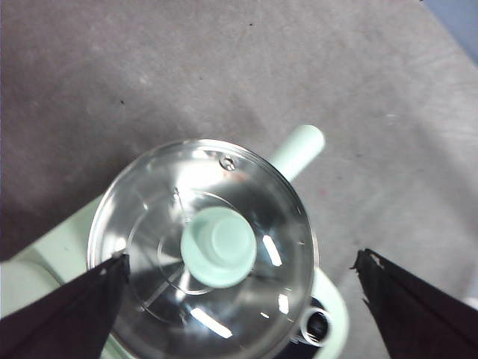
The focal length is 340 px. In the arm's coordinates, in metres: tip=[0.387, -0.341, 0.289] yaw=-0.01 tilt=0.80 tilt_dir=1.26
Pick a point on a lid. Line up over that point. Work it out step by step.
Lid: pixel (184, 315)
Spot straight below the gripper: (201, 285)
Gap right in the picture ≈ -0.003 m
Gap up in the picture ≈ -0.016 m
Picture right, in the arm's axes = (cos(yaw), sin(yaw)) = (cos(-0.01), sin(-0.01)) = (1.000, -0.010)
Picture up, in the arm's axes = (-sin(yaw), cos(yaw)) = (0.010, 1.000)
Move = gap right × picture right + gap up × picture up = -0.003 × (1.000, -0.010) + (-0.016) × (0.010, 1.000) = (-0.003, -0.016) m
Target = tip + move = (0.387, -0.341) + (-0.003, -0.016) = (0.384, -0.357) m
Distance to move = √((-0.003)² + (-0.016)²) = 0.016 m
Lined up before the move (within 0.02 m)? 0.016 < 0.02, so yes
